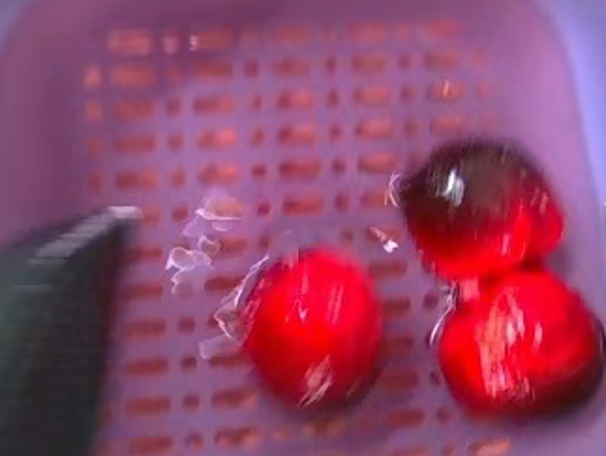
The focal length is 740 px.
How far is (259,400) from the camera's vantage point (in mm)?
158

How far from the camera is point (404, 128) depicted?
0.555ft

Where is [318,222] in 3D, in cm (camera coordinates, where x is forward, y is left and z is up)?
(16.6, -0.3, 0.1)

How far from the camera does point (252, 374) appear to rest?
15.7cm

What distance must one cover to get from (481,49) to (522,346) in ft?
0.229

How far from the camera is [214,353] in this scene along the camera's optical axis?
159 millimetres

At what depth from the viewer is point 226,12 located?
16.7 centimetres

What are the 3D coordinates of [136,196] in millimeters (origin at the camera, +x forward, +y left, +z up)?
(162, 36, 7)

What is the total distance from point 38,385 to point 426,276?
0.108m

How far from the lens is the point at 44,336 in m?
0.071

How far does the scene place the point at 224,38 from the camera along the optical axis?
0.167 m

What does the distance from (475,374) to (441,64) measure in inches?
2.79

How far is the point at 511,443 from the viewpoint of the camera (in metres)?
0.161

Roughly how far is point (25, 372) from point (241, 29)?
0.117 m

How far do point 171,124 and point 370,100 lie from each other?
1.80 inches

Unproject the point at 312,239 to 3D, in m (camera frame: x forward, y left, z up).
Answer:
(0.165, -0.002, -0.002)

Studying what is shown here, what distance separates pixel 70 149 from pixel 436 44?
0.087 metres

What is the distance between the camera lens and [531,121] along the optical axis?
171mm
